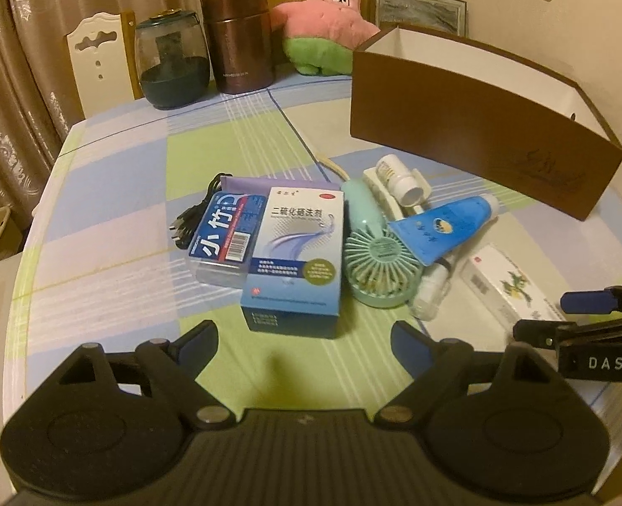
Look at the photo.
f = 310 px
Input: What's the depth of the blue medicine box located at (x=295, y=251) in this frame in millimeters? A rough figure will do. Return JSON.
Output: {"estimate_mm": 223}
Input: What depth does the camera see the checked tablecloth located at (x=125, y=243) at in millimeters? A rough figure will do. Return JSON.
Output: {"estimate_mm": 277}
Input: Are the camera and the blue tube located at (x=444, y=226) less than 550 mm apart? Return JSON.
Output: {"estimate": true}
Input: Is it the pink plush toy located at (x=326, y=28) or the spot at (x=415, y=256) that's closer to the camera? Return JSON.
Output: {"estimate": "spot at (x=415, y=256)"}
Input: Along the viewing direction, how far away is the white bottle located at (x=397, y=177) in millimeters? A rough figure will do. Return JSON.
Output: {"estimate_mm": 255}
Input: From this vantage point, how far off is the brown canister located at (x=239, y=41) in millimeters? A rough figure will do. Return JSON.
Output: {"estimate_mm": 405}
Input: Guess how far the spot at (x=166, y=172) is from the lens. Give it in millimeters. A rough figure will do. Return JSON.
Output: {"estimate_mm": 345}
